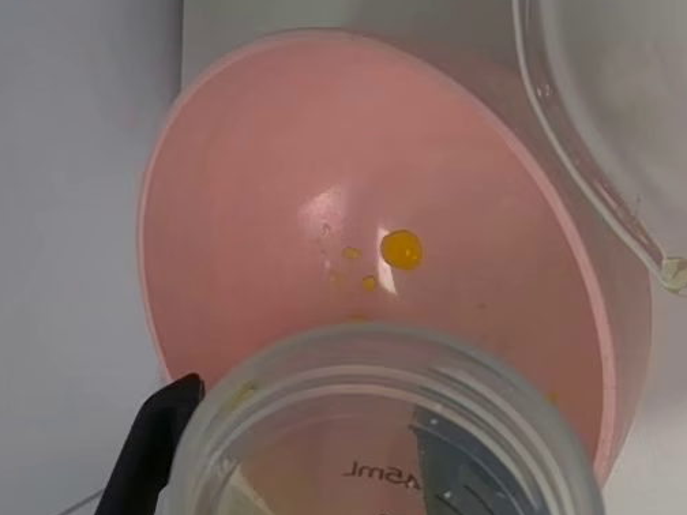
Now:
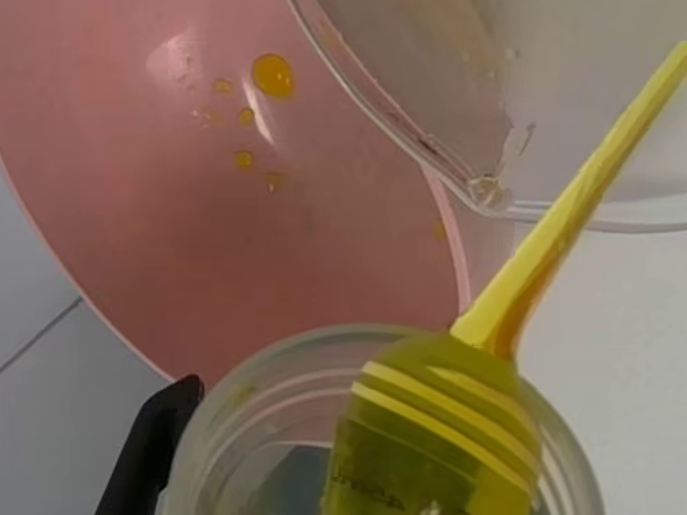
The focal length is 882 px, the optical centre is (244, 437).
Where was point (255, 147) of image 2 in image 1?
[372, 314]
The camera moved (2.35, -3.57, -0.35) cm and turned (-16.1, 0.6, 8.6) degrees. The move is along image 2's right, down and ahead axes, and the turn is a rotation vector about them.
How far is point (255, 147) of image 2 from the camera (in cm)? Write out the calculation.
Match in image 1: (372, 314)
Lens distortion: small
Corrected for the turn = (372, 314) rotated by (16.1, -0.6, -8.6) degrees = (332, 25)
Shift in y = 25 - 147 = -122 px
Pixels from centre = 25 - 437 = -412 px
Depth = (focal length · move down - pixels from centre · move ahead) / shift = (882 · (-3.57) - (-412) · (-0.35)) / (-122) = (-3148.74 - 144.2) / (-122) = -3292.94 / (-122) = 27.0 cm
